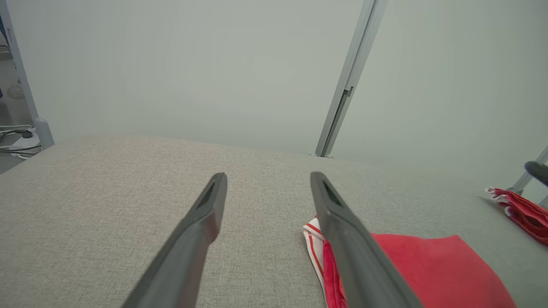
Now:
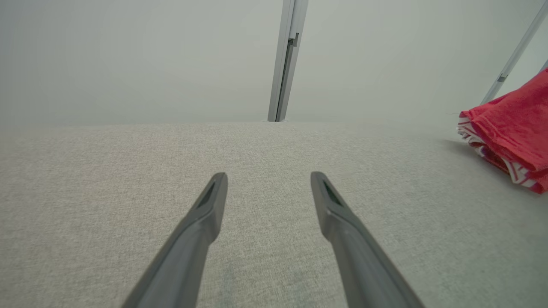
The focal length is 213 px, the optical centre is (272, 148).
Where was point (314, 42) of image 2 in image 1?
[365, 95]
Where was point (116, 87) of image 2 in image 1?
[206, 113]
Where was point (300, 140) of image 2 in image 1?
[346, 177]
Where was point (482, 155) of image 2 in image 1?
[508, 214]
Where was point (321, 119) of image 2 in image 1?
[363, 159]
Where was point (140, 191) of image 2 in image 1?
[243, 193]
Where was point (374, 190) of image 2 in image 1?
[400, 222]
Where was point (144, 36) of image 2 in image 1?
[234, 80]
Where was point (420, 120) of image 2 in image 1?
[464, 174]
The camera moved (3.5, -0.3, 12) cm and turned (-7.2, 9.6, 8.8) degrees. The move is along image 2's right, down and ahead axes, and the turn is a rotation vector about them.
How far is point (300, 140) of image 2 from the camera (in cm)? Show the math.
In image 1: (346, 177)
Lens distortion: small
With the camera's turn undone = (346, 177) rotated by (7.2, -9.6, -8.8) degrees = (309, 141)
Parallax in x = 309 − 300 = 9 px, too small to triangulate
Depth by eye ≈ 32.9 cm
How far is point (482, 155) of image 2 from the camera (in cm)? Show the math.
In image 1: (508, 214)
Lens distortion: too large to triangulate
Depth by eye ≈ 37.9 cm
